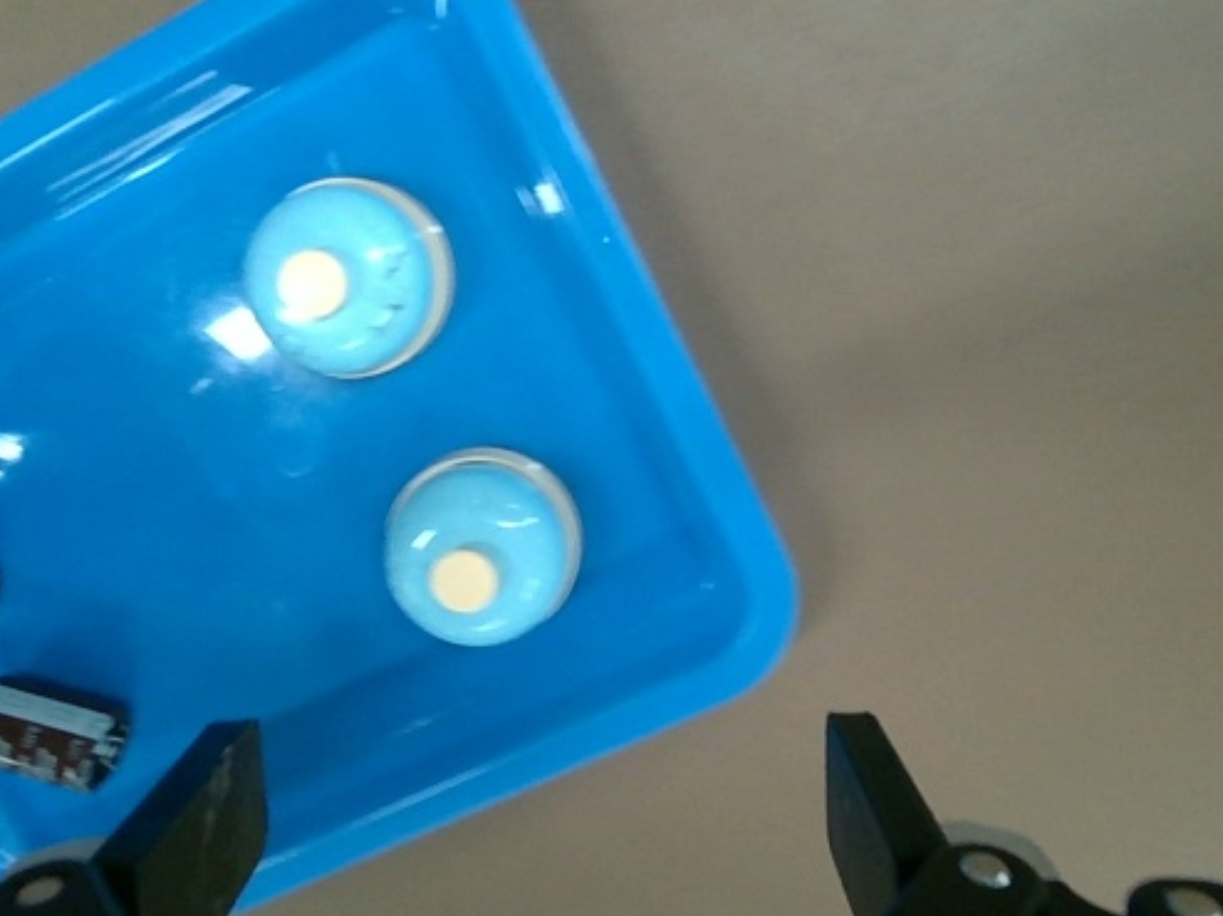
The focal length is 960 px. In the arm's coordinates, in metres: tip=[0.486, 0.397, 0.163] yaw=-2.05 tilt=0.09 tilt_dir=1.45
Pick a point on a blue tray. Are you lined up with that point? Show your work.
Blue tray: at (33, 387)
Spot straight below the gripper: (612, 488)
Error right in the image ≈ -0.201 m
Error up in the image ≈ 0.036 m
Image right, in the arm's axes = (cos(yaw), sin(yaw)) = (cos(-2.05), sin(-2.05)) = (-0.461, -0.887)
Image up, in the arm's axes = (-sin(yaw), cos(yaw)) = (0.887, -0.461)
Move = error right · image right + error up · image up = -0.201 · (-0.461, -0.887) + 0.036 · (0.887, -0.461) = (0.125, 0.162) m
Target = tip + move = (0.486, 0.397) + (0.125, 0.162) = (0.611, 0.559) m
Length of the move = √(0.125² + 0.162²) = 0.205 m
Lined up (within 0.02 m)? 0.205 ≥ 0.02, so no
